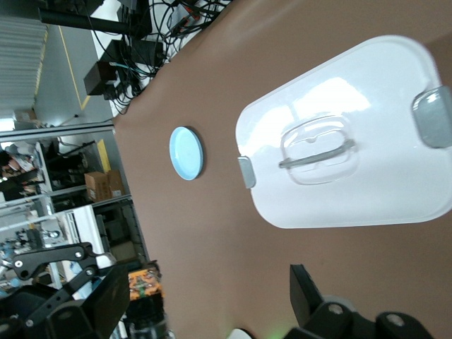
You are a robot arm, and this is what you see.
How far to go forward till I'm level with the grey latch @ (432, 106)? approx. 14.8 cm
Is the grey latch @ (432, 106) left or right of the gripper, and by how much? right: 23.9 cm
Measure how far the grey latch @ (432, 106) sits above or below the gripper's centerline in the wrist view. up: 11.4 cm
